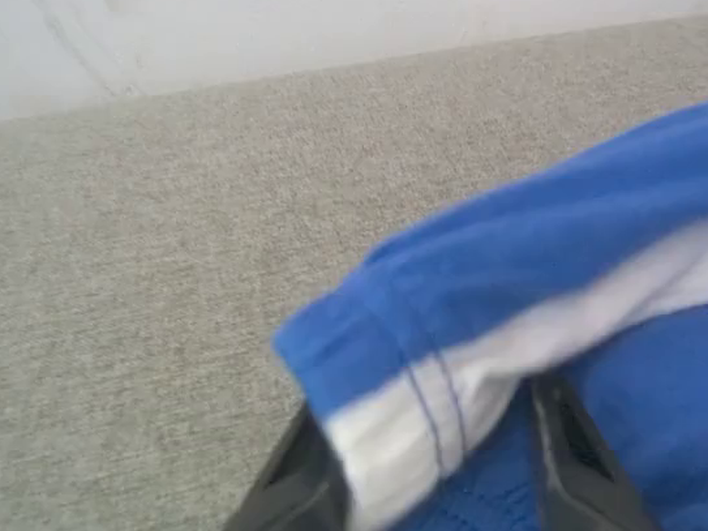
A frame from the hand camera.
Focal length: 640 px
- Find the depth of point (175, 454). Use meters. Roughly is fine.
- 0.13 m
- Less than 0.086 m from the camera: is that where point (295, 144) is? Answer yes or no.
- no
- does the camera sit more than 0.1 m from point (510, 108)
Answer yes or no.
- yes
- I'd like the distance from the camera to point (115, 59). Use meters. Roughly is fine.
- 0.39 m
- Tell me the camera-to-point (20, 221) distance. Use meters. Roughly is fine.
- 0.20 m
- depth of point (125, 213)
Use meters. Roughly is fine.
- 0.20 m
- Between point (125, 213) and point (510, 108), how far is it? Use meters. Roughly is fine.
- 0.12 m
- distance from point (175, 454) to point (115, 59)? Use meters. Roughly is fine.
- 0.32 m
